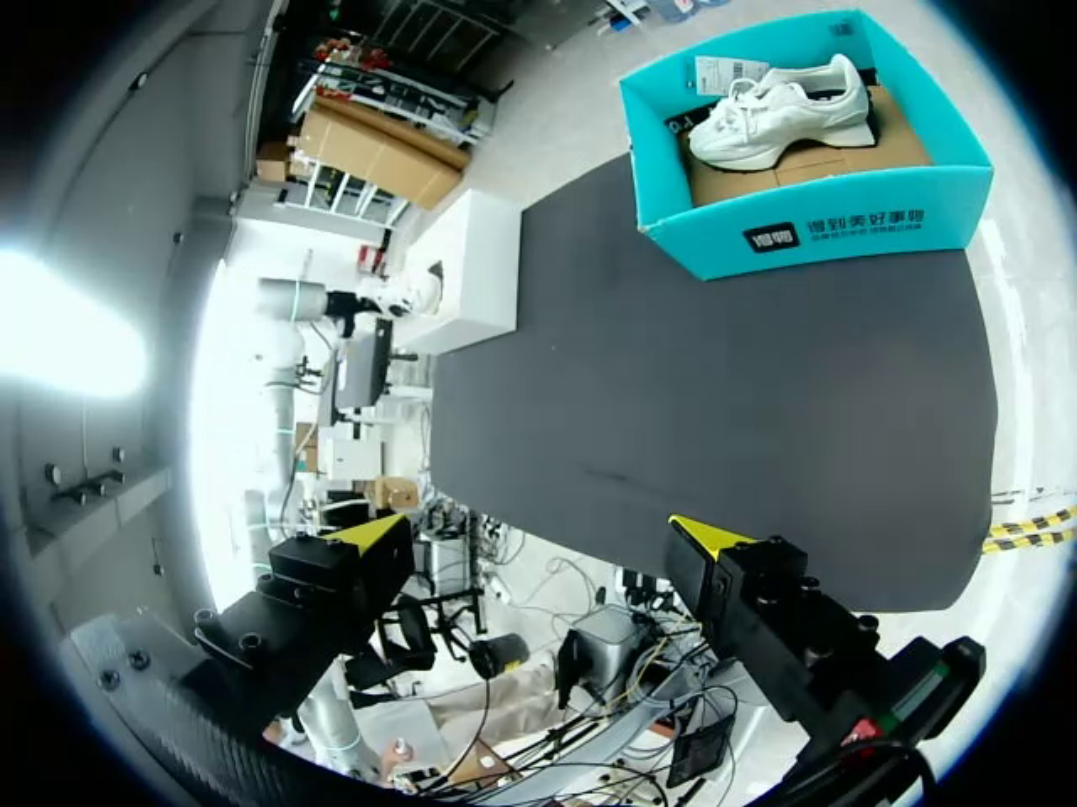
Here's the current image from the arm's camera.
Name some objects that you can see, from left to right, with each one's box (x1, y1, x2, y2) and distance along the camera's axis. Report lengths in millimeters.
1. brown cardboard box: [294, 422, 318, 472]; 3448 mm
2. brown cardboard box: [301, 108, 461, 208]; 2281 mm
3. brown cardboard box: [315, 98, 471, 171]; 2756 mm
4. white box: [318, 429, 384, 481]; 3436 mm
5. brown cardboard box: [363, 476, 419, 511]; 2733 mm
6. white box: [394, 190, 522, 355]; 664 mm

